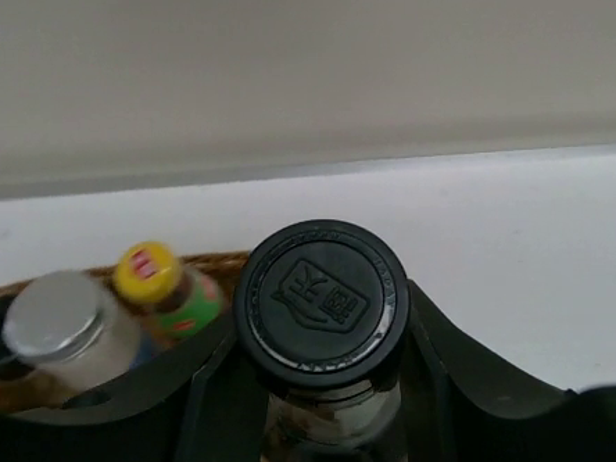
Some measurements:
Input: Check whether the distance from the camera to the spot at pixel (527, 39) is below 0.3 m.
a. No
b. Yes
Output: a. No
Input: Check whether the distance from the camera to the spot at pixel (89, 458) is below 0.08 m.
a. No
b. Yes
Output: b. Yes
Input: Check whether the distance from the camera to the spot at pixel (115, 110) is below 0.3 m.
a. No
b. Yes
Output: a. No
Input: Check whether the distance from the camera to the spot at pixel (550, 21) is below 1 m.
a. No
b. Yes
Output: b. Yes
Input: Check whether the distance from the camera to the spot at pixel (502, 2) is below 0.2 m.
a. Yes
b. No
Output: b. No
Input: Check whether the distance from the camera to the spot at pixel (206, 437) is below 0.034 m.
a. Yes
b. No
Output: b. No
